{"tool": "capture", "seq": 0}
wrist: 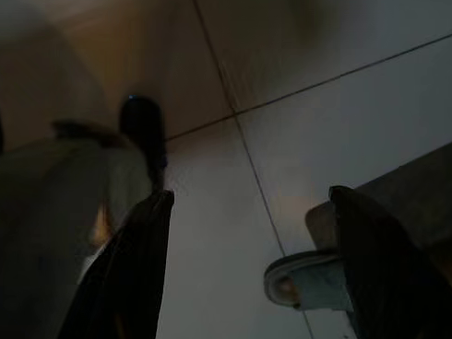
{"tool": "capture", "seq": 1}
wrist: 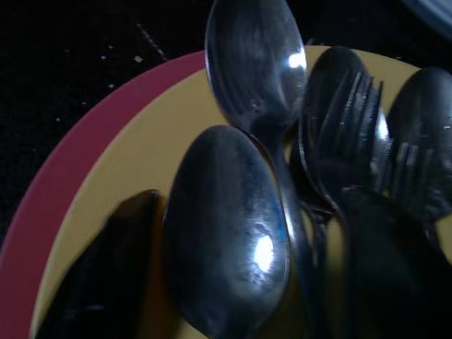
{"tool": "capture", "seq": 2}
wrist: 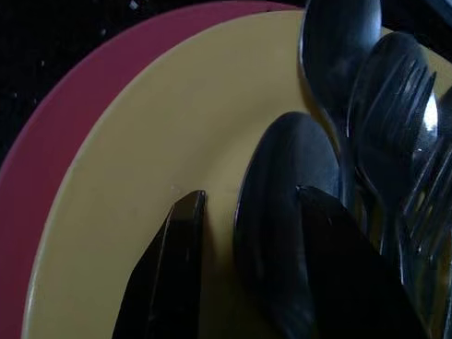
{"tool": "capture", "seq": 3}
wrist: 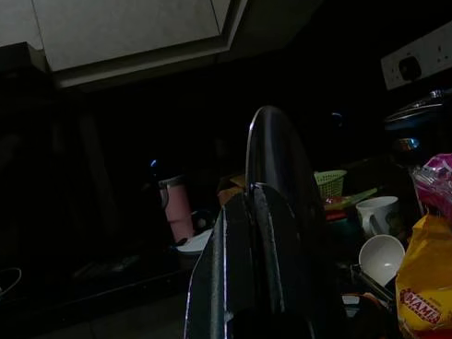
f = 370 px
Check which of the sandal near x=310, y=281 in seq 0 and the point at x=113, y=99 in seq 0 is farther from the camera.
The sandal near x=310, y=281 in seq 0
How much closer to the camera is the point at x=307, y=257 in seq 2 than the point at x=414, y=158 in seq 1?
0.035 m
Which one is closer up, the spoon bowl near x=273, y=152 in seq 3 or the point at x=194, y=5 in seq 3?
The spoon bowl near x=273, y=152 in seq 3
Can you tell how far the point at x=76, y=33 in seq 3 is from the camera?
Approx. 0.934 m
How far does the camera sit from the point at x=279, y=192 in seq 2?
Approx. 0.105 m
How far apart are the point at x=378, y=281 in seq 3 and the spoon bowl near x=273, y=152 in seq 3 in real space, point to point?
Approx. 0.555 m
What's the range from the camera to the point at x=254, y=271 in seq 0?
Approx. 0.709 m
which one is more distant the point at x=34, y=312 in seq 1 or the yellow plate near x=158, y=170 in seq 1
The yellow plate near x=158, y=170 in seq 1
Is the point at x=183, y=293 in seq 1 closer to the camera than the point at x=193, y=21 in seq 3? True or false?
True
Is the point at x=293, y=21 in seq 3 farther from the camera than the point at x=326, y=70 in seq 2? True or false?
True
